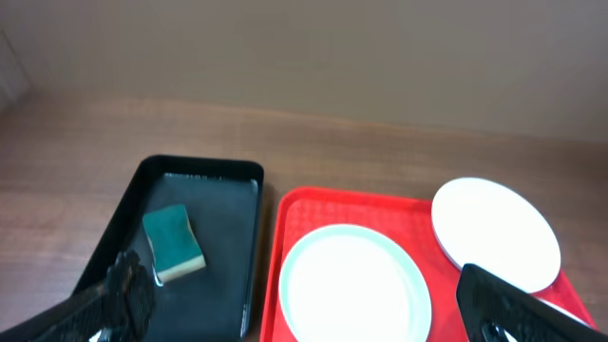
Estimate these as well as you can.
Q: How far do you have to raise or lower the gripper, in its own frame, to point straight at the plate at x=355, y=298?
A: 23.8 cm down
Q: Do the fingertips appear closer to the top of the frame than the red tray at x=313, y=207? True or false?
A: False
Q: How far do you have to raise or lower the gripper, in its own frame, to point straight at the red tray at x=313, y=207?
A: 18.7 cm down
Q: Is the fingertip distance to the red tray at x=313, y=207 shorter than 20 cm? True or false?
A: False
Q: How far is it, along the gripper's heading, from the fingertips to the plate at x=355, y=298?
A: 20.3 cm
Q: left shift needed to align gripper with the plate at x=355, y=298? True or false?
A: False
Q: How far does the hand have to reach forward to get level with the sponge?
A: 22.0 cm
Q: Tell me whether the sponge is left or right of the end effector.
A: Left
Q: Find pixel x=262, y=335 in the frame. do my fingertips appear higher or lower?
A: Higher
